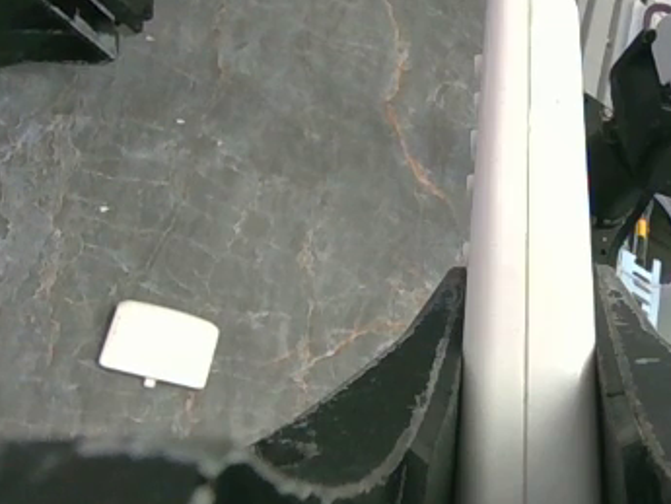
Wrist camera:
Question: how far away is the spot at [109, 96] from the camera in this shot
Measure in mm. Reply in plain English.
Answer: In camera coordinates, the spot at [109, 96] has a depth of 492mm.

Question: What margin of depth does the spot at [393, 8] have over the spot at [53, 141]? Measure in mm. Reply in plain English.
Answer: The additional distance from the camera to the spot at [393, 8], beyond the spot at [53, 141], is 158mm.

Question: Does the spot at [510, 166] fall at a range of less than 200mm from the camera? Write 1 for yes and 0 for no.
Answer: 1

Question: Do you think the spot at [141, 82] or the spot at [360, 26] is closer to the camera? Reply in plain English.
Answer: Depth-wise, of the spot at [141, 82] and the spot at [360, 26], the nearer is the spot at [141, 82].

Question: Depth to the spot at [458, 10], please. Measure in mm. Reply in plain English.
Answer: Measured from the camera, the spot at [458, 10] is 660mm away.

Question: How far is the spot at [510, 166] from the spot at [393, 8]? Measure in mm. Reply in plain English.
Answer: As the crow flies, the spot at [510, 166] to the spot at [393, 8] is 536mm.

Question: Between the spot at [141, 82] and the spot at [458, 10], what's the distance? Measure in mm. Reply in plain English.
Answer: Taking depth into account, the spot at [141, 82] and the spot at [458, 10] are 272mm apart.

